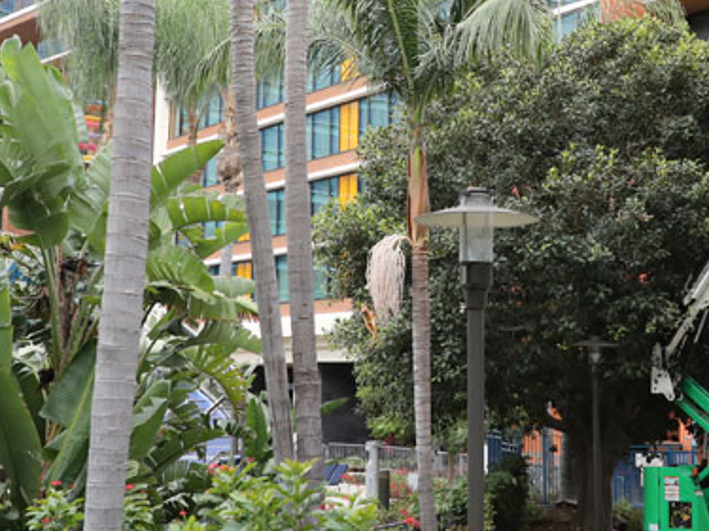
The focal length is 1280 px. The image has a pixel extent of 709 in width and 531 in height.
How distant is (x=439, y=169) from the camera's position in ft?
74.7

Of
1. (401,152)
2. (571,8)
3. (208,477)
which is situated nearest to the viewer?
(208,477)

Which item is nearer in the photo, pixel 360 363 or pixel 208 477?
pixel 208 477

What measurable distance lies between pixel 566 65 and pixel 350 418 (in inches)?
1030

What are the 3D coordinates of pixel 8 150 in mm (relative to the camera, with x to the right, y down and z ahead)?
(-3345, -1138, 12749)

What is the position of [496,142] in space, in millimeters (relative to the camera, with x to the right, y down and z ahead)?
(2432, -2102, 21665)

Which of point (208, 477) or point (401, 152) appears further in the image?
point (401, 152)

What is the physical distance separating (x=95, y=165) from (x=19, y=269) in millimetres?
3304

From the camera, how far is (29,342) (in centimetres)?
1518

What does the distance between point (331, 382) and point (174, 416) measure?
1268 inches

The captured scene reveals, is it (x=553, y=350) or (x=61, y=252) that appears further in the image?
(x=553, y=350)

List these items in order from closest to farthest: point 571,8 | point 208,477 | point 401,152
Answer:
point 208,477 → point 401,152 → point 571,8

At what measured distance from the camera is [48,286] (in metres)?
14.1

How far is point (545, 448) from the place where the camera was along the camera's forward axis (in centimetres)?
2715

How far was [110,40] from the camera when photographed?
112 ft

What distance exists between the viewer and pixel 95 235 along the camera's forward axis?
13048 mm

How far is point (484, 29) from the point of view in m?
16.7

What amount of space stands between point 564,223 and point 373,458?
977 cm

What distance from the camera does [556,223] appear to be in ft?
66.6

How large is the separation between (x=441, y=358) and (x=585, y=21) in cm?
666

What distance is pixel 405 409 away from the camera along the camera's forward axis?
23.1m

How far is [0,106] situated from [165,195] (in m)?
2.07

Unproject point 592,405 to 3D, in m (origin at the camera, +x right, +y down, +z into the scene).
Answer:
(4.07, 2.38, 21.76)
